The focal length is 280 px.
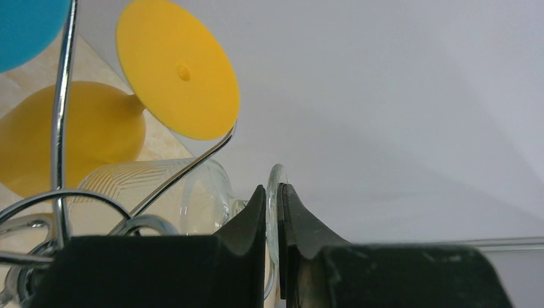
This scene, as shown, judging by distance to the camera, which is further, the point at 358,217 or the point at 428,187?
the point at 358,217

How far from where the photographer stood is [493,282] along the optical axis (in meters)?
0.031

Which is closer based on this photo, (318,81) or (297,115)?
(318,81)

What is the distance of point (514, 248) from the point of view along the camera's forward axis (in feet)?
2.677

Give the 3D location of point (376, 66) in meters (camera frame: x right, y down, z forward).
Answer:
(0.163, -0.143, 0.452)

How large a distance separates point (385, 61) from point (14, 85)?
20.76 inches

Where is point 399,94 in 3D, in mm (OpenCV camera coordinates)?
(219, -106, 488)

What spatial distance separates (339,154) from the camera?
24.75 inches

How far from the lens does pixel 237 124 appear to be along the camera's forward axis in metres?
0.583

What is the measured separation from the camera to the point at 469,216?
777 millimetres

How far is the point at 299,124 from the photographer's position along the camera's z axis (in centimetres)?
56.9

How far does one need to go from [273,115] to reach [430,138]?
1.061ft

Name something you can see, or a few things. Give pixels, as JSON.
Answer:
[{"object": "wine glass", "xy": [206, 196]}, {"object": "yellow glass", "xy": [176, 70]}]

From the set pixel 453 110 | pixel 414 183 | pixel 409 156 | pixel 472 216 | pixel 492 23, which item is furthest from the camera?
pixel 472 216

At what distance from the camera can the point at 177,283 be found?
0.031 metres

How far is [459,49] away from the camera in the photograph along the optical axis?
0.416 metres

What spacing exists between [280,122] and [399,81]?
0.232m

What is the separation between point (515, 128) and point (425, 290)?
657mm
